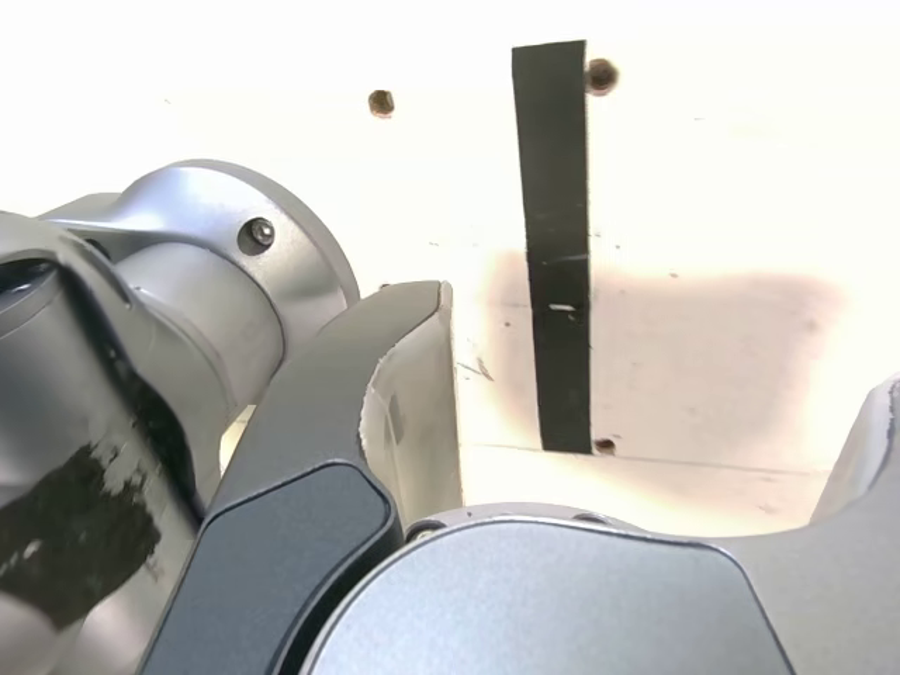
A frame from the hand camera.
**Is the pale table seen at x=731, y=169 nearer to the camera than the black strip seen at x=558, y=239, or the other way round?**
the pale table

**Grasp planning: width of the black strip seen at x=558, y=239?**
2.0 centimeters

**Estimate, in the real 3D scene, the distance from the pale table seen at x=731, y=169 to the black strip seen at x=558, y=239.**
5.2 centimeters

